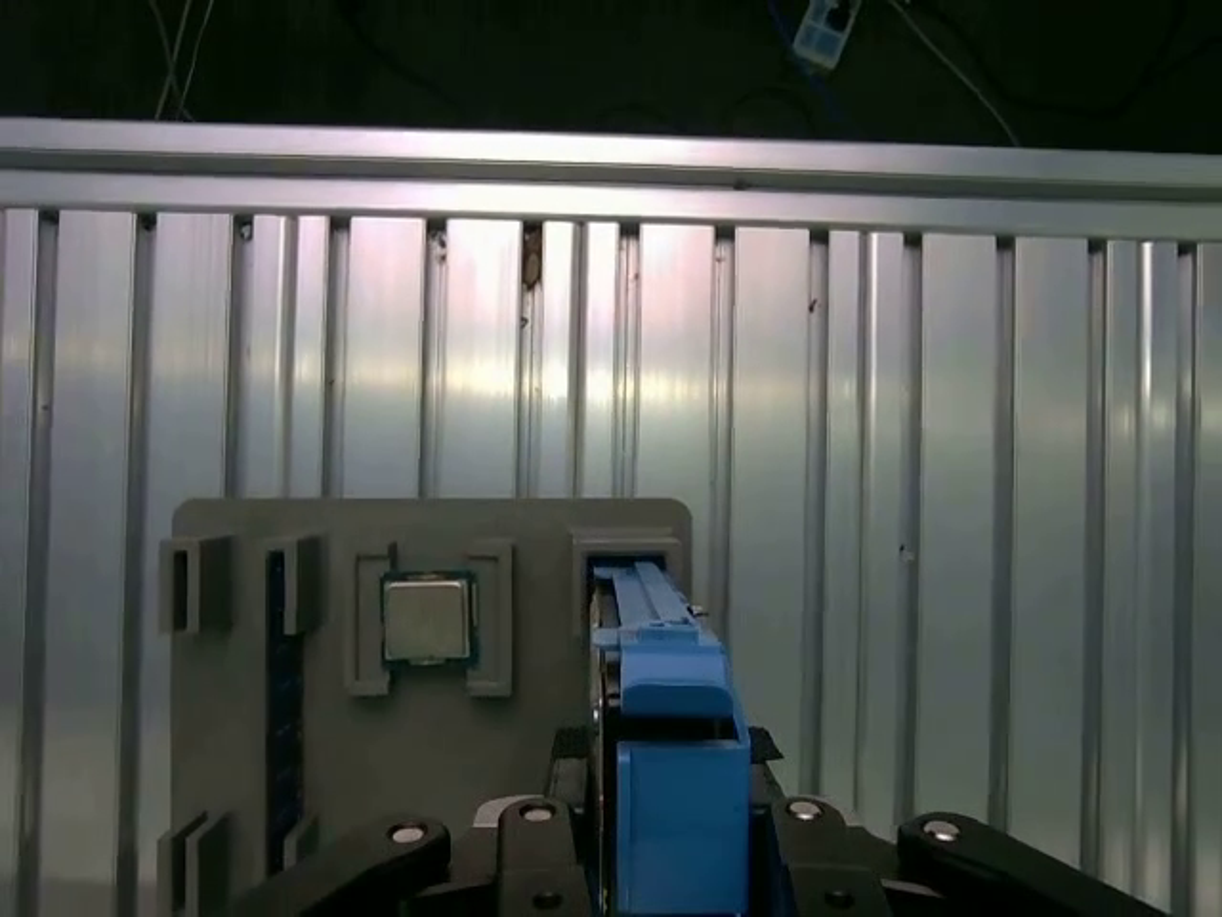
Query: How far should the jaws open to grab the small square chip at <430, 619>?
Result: 3.3 cm.
